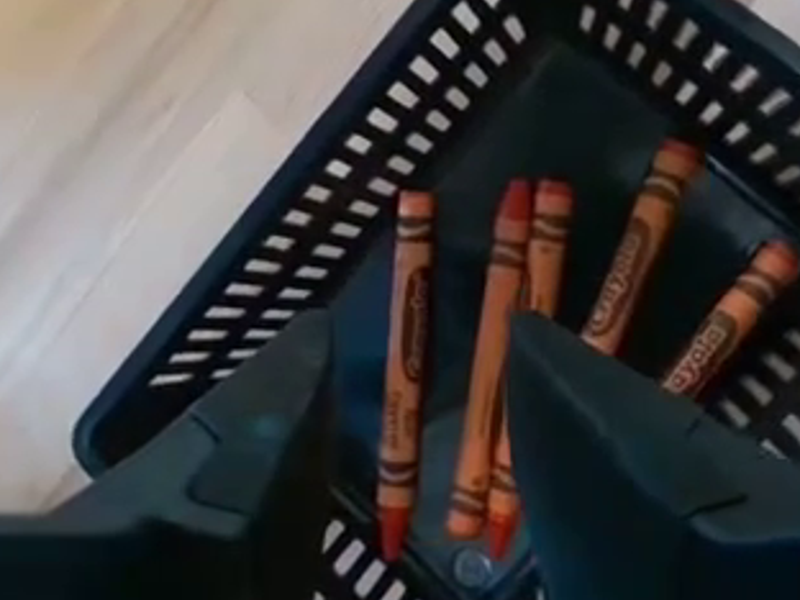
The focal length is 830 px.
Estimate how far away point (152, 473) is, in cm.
6.4
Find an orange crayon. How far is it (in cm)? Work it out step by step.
Location: (467, 498)
Edge pixels: (462, 538), (519, 181)
Span in the image = √((519 − 462)² + (538 − 181)²) = 362 px
Physical span ≈ 8.7 cm
Distance = focal length × physical span ÷ span in the image = 830 × 8.7 ÷ 362 = 19.9 cm
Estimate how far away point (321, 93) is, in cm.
22.4
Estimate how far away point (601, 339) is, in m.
0.190
